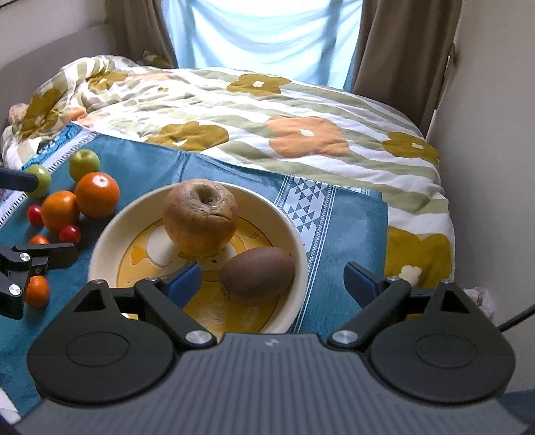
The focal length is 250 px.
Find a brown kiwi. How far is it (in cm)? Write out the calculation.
Pixel: (257, 276)
Edges: (220, 271), (295, 275)
Apparent size = sqrt((295 - 220)^2 + (275 - 271)^2) = 75 px
Real size: about 6.3 cm
Distance from the camera = focal length * real size / apparent size = 250 * 6.3 / 75 = 21.0 cm
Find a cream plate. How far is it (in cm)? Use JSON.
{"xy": [97, 254], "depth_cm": 19.1}
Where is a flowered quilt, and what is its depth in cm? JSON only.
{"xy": [301, 110], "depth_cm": 90.1}
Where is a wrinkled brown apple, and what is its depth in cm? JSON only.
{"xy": [201, 216], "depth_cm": 19.7}
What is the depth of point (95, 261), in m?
0.186
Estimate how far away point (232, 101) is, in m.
0.937
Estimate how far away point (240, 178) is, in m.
0.335
